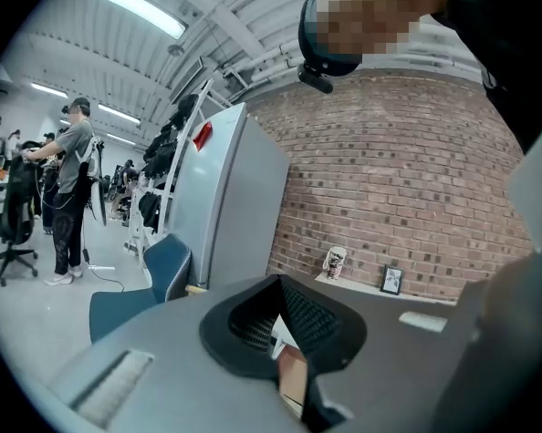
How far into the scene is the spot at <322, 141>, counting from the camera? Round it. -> about 87 cm
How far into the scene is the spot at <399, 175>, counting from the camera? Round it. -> about 59 cm
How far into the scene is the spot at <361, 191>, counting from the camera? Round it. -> about 71 cm
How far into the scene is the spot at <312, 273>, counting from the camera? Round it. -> about 83 cm
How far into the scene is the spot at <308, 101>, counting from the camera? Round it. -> about 96 cm
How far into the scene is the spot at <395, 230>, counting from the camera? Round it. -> about 59 cm
